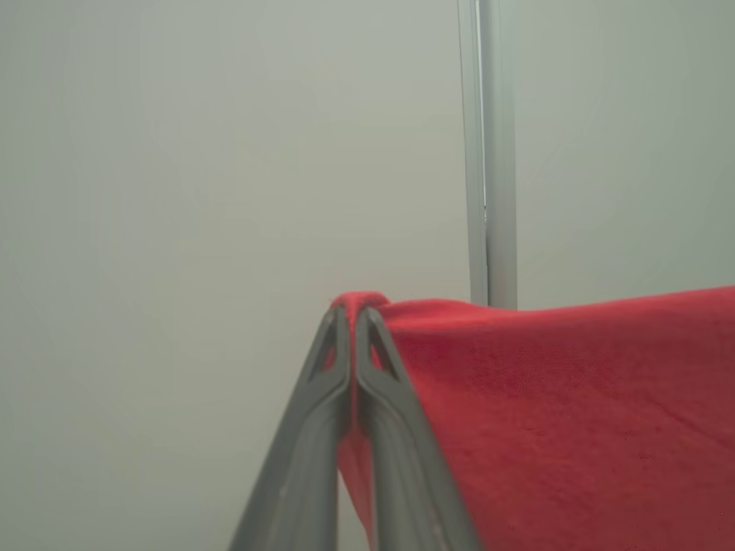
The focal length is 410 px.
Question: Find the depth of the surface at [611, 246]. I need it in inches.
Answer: I'd estimate 25.1 in.

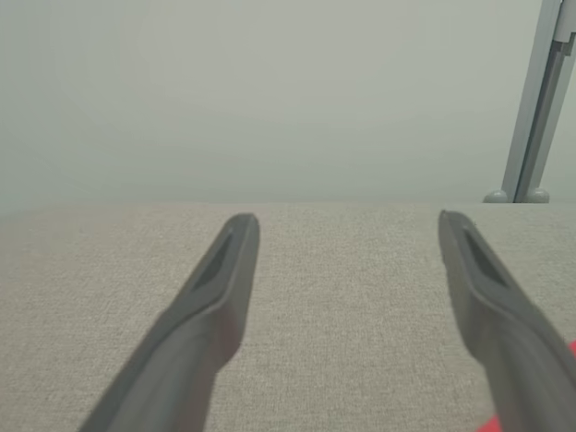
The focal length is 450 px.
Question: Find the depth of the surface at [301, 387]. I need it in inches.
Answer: I'd estimate 10.1 in.

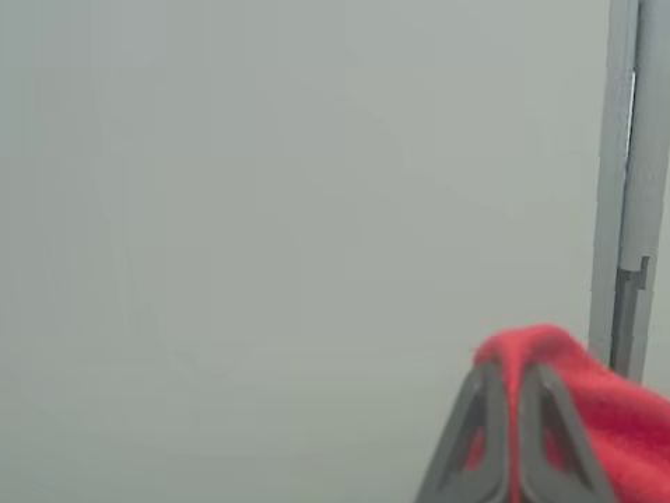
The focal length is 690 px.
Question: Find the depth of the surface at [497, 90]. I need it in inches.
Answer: I'd estimate 23.5 in.

